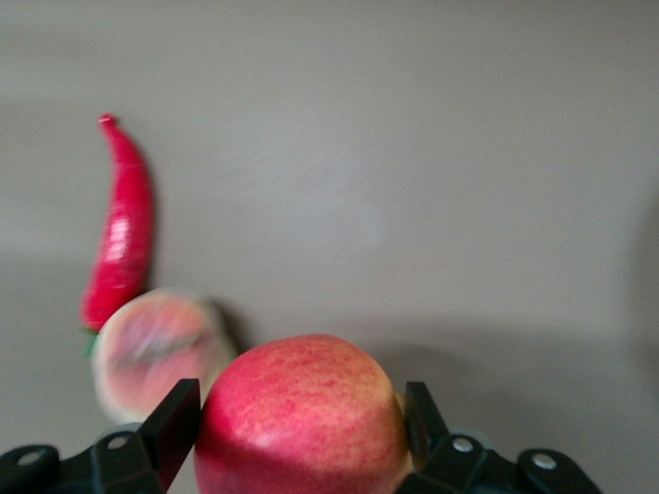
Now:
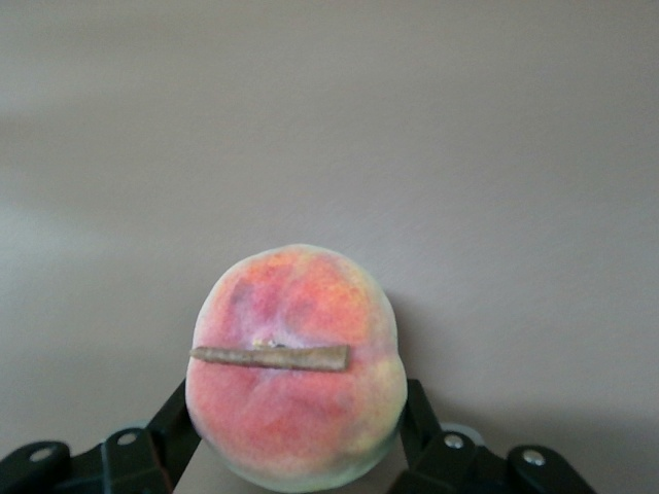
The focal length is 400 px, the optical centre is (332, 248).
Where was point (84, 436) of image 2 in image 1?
[44, 372]
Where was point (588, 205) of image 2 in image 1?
[383, 238]
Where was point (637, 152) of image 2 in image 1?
[418, 204]
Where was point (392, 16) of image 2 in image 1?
[270, 65]
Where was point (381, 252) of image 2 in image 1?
[248, 258]
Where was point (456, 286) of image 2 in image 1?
[294, 286]
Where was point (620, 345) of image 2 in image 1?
[385, 330]
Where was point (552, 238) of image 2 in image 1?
[357, 258]
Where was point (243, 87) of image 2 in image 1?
[152, 112]
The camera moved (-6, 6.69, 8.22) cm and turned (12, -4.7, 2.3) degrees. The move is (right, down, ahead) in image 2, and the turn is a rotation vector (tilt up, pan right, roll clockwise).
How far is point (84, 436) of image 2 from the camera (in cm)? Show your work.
Match in image 1: (44, 372)
Lens distortion: small
With the camera's turn undone = (44, 372) rotated by (-12, 4.7, -2.3) degrees = (74, 473)
Disparity in y = 473 - 436 = 37 px
Pixels from centre = 473 - 248 = 225 px
Depth = (focal length × move down - pixels from centre × move ahead) / disparity = (400 × 6.69 - 225 × 8.22) / 37 = (2676 - 1849.5) / 37 = 826.5 / 37 = 22.3 cm
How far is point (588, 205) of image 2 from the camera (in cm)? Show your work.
Match in image 1: (383, 238)
Lens distortion: small
With the camera's turn undone = (383, 238) rotated by (-12, 4.7, -2.3) degrees = (419, 320)
Disparity in x = 419 - 588 = -169 px
Pixels from centre = 419 - 332 = 87 px
Depth = (focal length × move right - pixels from centre × move ahead) / disparity = (400 × (-6) - 87 × 8.22) / (-169) = (-2400 - 715.14) / (-169) = -3115.14 / (-169) = 18.4 cm
